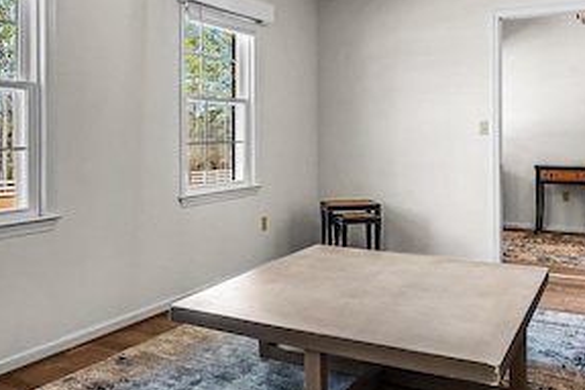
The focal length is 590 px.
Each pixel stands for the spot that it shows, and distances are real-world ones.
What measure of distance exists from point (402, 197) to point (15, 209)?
3.10 metres

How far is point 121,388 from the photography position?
261 centimetres

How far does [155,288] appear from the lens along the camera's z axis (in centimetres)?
366

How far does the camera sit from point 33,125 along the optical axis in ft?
9.38

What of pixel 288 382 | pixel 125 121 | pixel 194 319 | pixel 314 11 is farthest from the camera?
pixel 314 11

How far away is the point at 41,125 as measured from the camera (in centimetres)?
286

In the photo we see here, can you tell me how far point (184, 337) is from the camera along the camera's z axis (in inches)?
126

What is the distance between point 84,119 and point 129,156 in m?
0.38

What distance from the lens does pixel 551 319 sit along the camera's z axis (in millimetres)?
3488

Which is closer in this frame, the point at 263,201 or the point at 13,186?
the point at 13,186

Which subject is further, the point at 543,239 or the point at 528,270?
the point at 543,239

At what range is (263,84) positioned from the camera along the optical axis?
4.51 meters

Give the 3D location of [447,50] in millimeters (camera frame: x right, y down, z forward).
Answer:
(1258, -1185, 4632)

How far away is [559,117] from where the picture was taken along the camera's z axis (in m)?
6.43

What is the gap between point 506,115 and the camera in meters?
6.73

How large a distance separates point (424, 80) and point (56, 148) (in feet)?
9.85

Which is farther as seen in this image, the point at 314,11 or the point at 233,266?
the point at 314,11

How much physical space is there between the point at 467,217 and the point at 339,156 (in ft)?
4.07

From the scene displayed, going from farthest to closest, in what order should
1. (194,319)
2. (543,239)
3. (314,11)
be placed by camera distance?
(543,239) → (314,11) → (194,319)

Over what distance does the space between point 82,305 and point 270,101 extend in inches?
84.7

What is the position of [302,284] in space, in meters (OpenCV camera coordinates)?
(0.05, 0.37, 2.56)

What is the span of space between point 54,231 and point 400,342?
6.24 feet

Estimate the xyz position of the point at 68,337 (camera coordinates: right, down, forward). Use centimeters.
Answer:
(-114, 71, 311)
